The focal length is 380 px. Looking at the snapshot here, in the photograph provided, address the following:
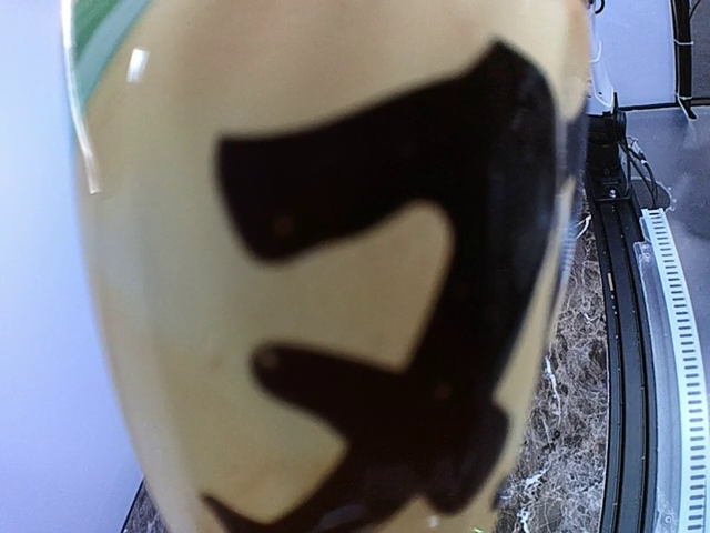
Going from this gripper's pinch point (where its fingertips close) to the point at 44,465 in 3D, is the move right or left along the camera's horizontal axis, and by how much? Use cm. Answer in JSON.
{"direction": "left", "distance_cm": 49.9}

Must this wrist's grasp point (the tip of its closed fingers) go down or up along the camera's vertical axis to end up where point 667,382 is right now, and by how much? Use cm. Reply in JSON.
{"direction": "down", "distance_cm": 7.8}

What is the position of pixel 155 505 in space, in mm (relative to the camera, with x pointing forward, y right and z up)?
(516, -330, -413)

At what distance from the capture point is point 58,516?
0.424m

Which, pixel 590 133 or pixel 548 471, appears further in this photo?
pixel 590 133

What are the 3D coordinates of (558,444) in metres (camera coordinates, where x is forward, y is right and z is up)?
(0.345, 0.236, -0.196)

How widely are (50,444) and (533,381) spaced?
2.405ft

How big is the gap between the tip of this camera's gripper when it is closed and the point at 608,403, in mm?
402

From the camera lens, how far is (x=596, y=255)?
0.471m

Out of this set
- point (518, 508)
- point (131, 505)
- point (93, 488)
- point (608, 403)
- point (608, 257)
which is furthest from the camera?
point (131, 505)

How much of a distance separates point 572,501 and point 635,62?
823 millimetres

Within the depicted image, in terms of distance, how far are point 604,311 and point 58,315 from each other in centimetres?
81.4

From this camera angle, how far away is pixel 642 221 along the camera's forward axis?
1.504 feet

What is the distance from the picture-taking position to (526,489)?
331 mm

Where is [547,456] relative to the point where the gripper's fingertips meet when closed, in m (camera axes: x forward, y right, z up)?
(0.250, 0.219, -0.154)

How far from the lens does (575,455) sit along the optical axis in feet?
1.074

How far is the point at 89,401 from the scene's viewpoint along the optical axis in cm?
52.8

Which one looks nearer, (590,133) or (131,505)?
(590,133)

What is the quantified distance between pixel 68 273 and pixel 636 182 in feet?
3.201

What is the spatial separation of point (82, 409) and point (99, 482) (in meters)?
0.143

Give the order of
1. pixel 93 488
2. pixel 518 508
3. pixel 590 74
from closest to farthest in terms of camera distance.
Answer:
pixel 518 508 → pixel 590 74 → pixel 93 488

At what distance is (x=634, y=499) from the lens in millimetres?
261

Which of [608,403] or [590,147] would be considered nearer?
[608,403]

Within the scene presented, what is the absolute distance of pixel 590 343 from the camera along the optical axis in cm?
40.0

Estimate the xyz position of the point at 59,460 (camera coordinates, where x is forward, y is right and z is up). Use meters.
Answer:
(0.457, -0.482, -0.323)

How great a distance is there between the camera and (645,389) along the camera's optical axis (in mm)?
328

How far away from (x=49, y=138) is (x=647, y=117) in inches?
45.47
